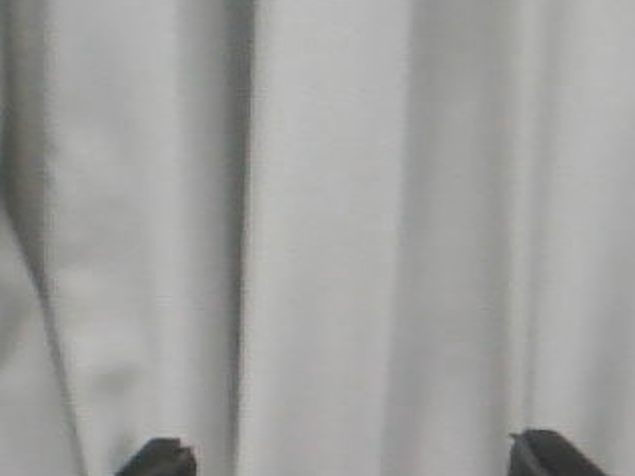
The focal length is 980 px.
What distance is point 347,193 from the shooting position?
0.524 meters

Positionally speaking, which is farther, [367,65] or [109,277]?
[109,277]

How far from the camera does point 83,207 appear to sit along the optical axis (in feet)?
1.783

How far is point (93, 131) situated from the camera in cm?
53.1

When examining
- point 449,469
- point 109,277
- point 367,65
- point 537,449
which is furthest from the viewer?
point 449,469

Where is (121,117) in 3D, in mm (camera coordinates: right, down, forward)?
(-102, -63, 523)

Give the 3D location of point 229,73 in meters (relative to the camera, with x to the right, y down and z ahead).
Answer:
(-0.046, -0.087, 0.526)

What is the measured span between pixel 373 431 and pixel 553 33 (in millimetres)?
246

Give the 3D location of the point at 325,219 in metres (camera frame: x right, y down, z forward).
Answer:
(0.004, -0.010, 0.527)

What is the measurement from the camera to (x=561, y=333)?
0.579 meters

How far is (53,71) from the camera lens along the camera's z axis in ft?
1.731

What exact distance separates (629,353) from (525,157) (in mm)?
133

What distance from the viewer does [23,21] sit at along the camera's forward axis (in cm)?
53.1

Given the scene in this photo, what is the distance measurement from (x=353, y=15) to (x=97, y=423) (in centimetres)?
26.8

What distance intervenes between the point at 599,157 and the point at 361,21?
0.514 ft

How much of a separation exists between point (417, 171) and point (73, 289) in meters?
0.202

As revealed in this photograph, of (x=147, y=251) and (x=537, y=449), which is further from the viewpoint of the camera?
(x=147, y=251)

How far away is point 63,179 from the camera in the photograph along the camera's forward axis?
1.777 ft

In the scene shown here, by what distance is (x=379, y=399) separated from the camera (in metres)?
0.557

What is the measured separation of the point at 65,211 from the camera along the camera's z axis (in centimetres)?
54.6

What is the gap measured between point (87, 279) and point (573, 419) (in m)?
0.300

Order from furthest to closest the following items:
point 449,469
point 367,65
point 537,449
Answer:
point 449,469
point 367,65
point 537,449

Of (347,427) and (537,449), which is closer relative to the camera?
(537,449)
